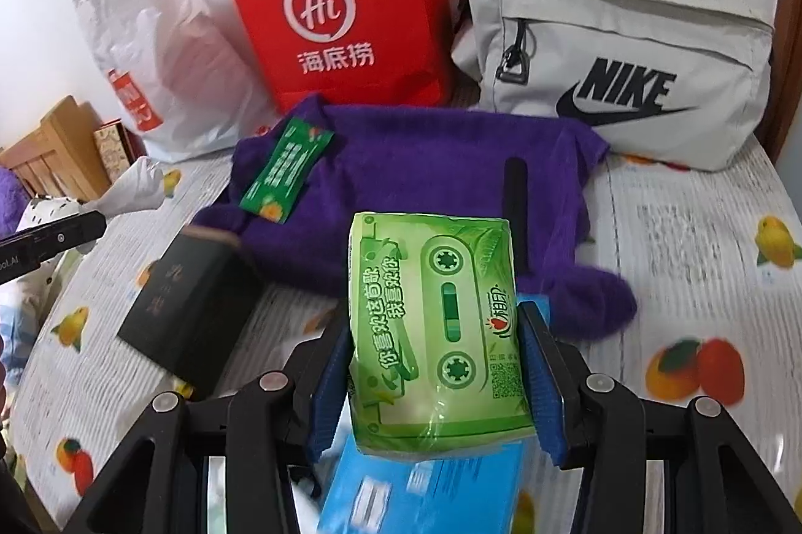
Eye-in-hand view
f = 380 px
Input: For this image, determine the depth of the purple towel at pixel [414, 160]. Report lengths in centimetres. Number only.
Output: 38.4
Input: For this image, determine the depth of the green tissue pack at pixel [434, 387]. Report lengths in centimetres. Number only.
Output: 9.0
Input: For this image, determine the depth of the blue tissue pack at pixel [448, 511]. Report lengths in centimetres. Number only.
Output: 12.9
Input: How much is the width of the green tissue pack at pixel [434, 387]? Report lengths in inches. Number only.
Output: 1.8
